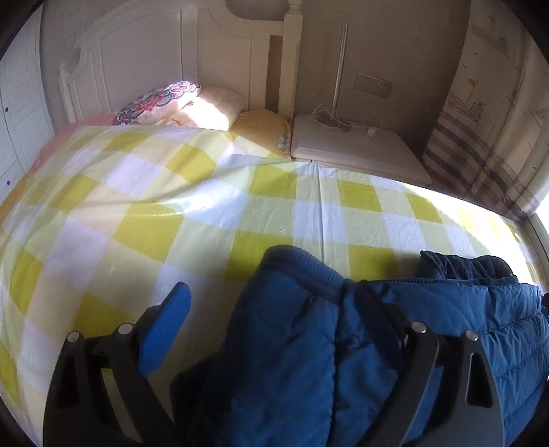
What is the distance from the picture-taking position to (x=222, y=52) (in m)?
0.67

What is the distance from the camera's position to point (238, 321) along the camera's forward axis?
0.375 ft

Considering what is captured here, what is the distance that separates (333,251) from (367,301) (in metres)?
0.12

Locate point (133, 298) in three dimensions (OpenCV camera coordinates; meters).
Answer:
(-0.117, 0.061, 0.141)

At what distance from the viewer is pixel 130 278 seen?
14.8 cm

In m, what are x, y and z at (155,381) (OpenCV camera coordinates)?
(-0.090, 0.119, 0.110)

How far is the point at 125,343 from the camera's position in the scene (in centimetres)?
5.6

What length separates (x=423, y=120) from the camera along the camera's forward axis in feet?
2.58

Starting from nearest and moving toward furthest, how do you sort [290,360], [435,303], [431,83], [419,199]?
[290,360] < [435,303] < [419,199] < [431,83]

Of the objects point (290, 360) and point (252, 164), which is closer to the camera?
point (290, 360)

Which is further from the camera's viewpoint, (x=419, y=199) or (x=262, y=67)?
(x=262, y=67)

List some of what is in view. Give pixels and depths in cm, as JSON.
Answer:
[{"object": "blue quilted jacket", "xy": [441, 304], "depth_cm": 12.2}, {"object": "bed", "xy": [170, 220], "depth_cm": 19.7}]

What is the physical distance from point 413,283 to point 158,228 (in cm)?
23.5

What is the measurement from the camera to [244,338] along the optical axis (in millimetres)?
106

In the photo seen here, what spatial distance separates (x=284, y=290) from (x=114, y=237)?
157mm

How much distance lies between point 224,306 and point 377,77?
1.02 metres

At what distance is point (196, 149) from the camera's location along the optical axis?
261 mm

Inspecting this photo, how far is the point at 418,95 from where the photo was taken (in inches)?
27.79
